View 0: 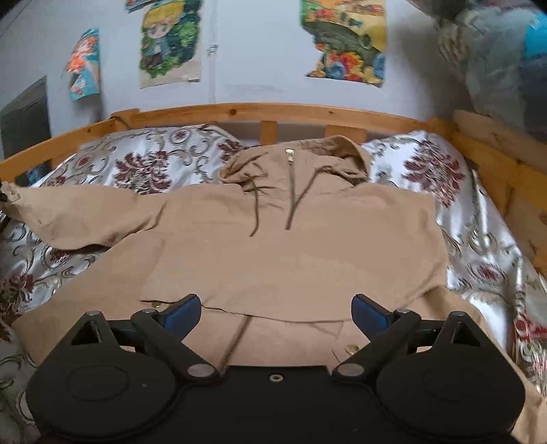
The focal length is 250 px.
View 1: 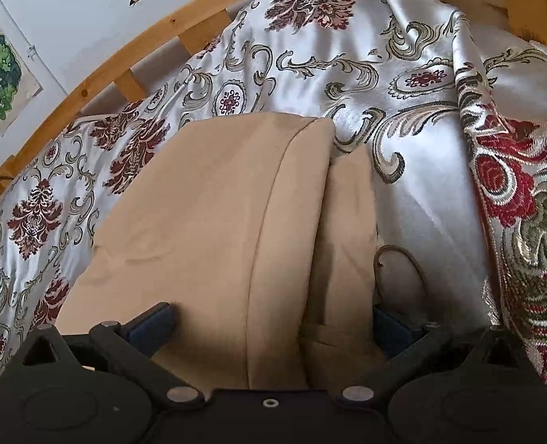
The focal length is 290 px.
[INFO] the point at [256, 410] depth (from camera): 48mm
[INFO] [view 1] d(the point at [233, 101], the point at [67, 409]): 414mm
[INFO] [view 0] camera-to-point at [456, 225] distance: 393mm
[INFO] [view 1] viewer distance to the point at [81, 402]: 41mm
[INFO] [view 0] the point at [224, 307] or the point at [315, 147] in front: the point at [224, 307]
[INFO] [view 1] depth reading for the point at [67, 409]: 38mm
